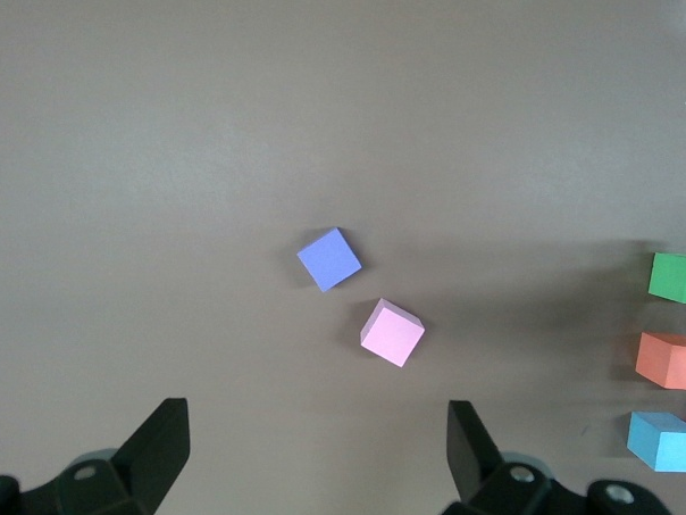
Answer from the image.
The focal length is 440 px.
- Estimate the distance from the camera to the point at <308, 283>. Give it in meters. Answer in JSON.
- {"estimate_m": 0.628}
- Distance of the point at <170, 144> from the lens (meters)? Answer in JSON.
- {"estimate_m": 0.600}
- How far from the camera would you say the point at <234, 3> is (meters)? Answer in JSON.
- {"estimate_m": 0.577}
- Give an estimate of the distance between the point at <479, 282> and the point at <578, 15>. Give it in meters. Answer in JSON.
- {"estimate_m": 0.384}
- Give me the range from the camera to the point at <3, 138>. Give it in meters. Answer in JSON.
- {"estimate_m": 0.595}
- Where along the depth axis is the point at <479, 282>, counting from the camera (meters)? Answer in JSON.
- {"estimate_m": 0.632}
- From this vantage point, how far off is the point at <578, 15> (meters)? Answer in JSON.
- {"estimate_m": 0.587}
